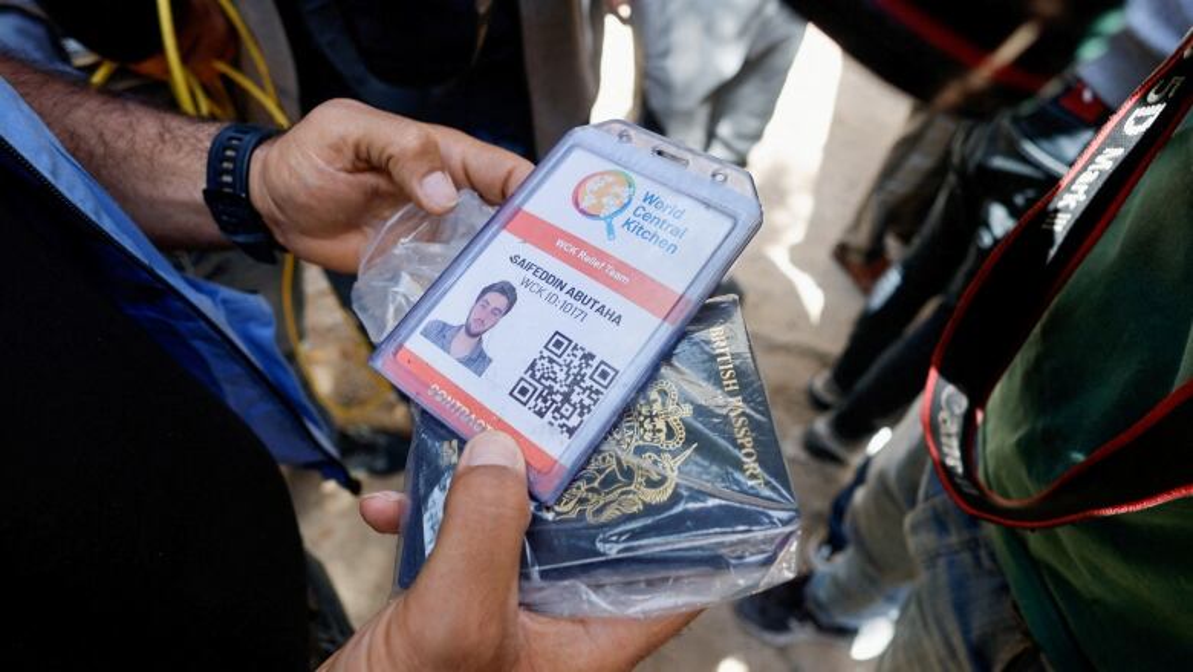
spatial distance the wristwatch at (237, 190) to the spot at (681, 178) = 6.8 inches
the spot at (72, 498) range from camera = 7.6 inches
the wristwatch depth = 11.5 inches
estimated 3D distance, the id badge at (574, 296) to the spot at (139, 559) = 5.4 inches
